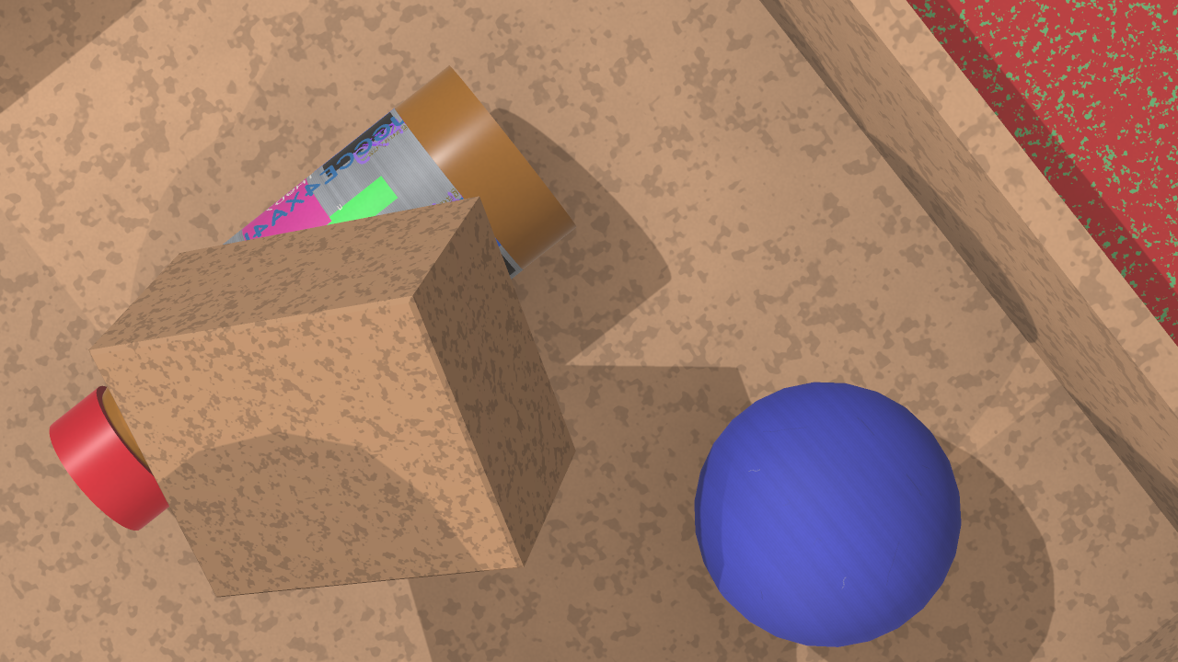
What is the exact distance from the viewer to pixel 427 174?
1.134 feet

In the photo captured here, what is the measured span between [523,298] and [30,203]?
116 mm

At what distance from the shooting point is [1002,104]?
1.288 ft

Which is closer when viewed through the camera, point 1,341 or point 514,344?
point 514,344

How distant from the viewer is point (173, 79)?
1.278 ft

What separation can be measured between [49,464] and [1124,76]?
10.46 inches

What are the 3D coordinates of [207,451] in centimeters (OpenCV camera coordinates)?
(-7.0, 2.2, 31.0)

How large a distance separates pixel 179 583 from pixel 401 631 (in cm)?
5.3

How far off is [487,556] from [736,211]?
0.396ft

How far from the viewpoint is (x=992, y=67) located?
1.287ft

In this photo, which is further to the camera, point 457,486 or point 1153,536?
point 1153,536

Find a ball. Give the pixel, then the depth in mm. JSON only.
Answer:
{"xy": [827, 514], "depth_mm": 336}

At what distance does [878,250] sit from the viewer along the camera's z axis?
1.281 feet

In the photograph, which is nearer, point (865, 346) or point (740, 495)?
point (740, 495)

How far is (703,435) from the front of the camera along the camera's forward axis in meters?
0.39

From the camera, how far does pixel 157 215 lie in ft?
1.28

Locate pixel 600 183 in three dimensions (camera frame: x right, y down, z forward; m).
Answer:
(0.003, -0.034, 0.390)

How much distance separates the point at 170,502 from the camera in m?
0.32
